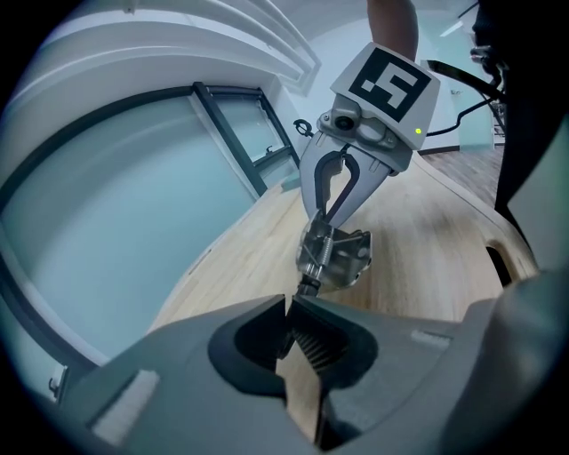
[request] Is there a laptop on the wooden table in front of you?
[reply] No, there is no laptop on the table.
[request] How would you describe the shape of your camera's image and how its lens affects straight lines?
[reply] It is a wide, fisheye-style view with dark corners, and straight lines look curved.
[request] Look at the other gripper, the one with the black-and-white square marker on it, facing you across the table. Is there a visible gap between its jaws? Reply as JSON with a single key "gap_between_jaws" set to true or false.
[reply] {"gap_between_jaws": true}
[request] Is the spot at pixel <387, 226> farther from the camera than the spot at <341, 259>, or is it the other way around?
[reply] The spot at pixel <387, 226>.
